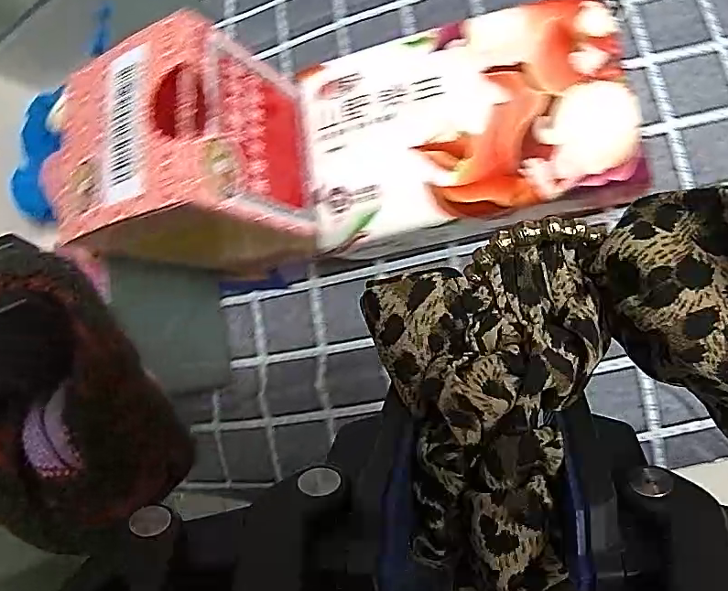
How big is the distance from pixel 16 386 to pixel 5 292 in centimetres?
1.6

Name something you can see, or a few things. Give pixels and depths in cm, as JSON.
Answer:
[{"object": "leopard-print fabric bow", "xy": [626, 308], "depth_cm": 8.9}]

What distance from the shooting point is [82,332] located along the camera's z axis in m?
0.095

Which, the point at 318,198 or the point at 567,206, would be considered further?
the point at 318,198

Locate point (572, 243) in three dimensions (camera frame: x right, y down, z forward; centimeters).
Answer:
(3.9, -0.9, 9.9)

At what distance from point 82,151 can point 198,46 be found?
0.065 metres

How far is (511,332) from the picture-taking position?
92 millimetres

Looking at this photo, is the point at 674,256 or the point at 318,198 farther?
the point at 318,198

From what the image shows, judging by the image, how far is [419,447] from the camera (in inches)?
3.71

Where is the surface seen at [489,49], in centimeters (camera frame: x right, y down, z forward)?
(5.1, -10.5, 22.0)

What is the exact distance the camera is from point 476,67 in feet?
0.727

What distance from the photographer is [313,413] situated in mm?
311

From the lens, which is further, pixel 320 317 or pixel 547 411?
pixel 320 317

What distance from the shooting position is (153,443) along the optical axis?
113 millimetres

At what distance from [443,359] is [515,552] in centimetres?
3.5

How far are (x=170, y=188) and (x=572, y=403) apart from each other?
147 millimetres

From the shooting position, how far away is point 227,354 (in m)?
0.341

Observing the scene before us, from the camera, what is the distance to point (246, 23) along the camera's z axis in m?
0.355
